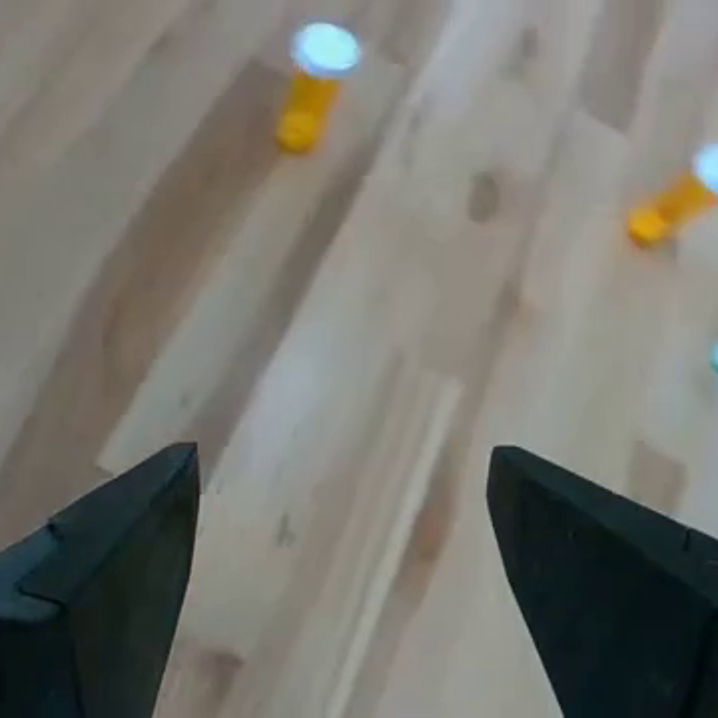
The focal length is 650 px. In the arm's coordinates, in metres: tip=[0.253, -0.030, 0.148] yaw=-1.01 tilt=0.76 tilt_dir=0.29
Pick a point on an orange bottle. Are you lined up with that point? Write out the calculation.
Orange bottle: at (326, 46)
Spot straight below the gripper: (223, 561)
Error right in the image ≈ 0.027 m
Error up in the image ≈ 0.209 m
Image right, in the arm's axes = (cos(yaw), sin(yaw)) = (cos(-1.01), sin(-1.01)) = (0.532, -0.847)
Image up, in the arm's axes = (-sin(yaw), cos(yaw)) = (0.847, 0.532)
Move = error right × image right + error up × image up = 0.027 × (0.532, -0.847) + 0.209 × (0.847, 0.532) = (0.191, 0.088) m
Goal = tip + move = (0.253, -0.030) + (0.191, 0.088) = (0.444, 0.058) m
Distance to move = √(0.191² + 0.088²) = 0.210 m
Lined up (within 0.02 m)? 0.210 ≥ 0.02, so no
